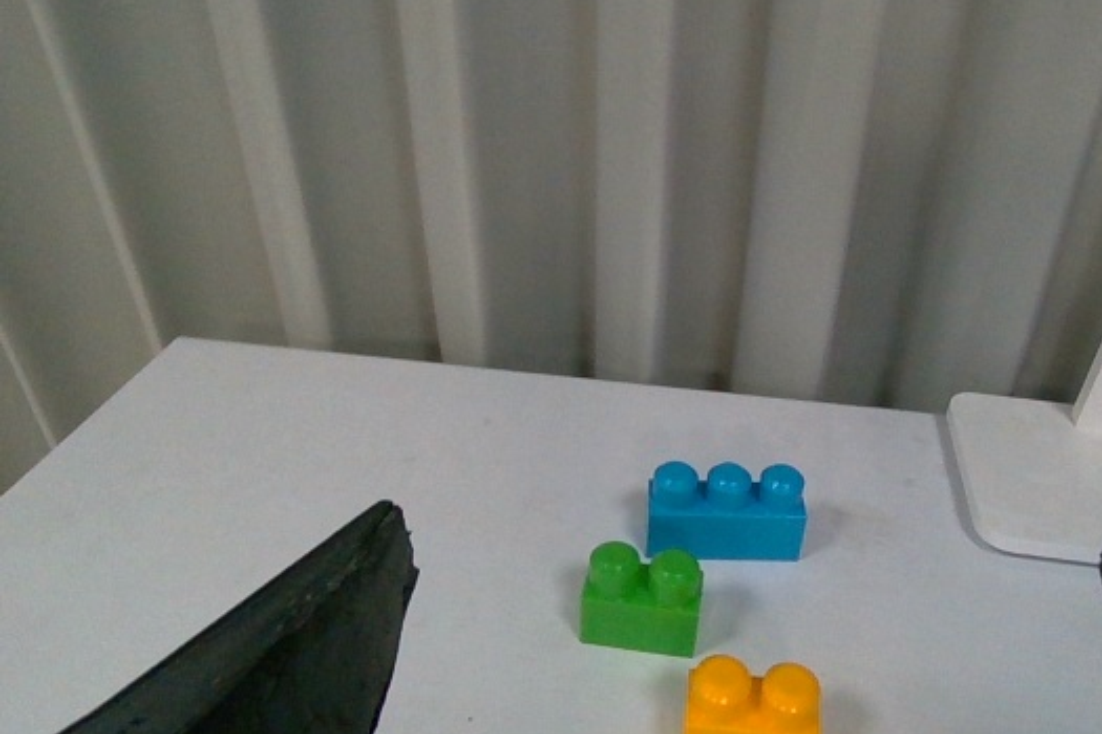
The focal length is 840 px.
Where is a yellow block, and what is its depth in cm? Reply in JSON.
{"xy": [752, 726], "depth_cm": 38.1}
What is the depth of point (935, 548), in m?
0.544
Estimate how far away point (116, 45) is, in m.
0.637
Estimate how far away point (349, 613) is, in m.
0.082
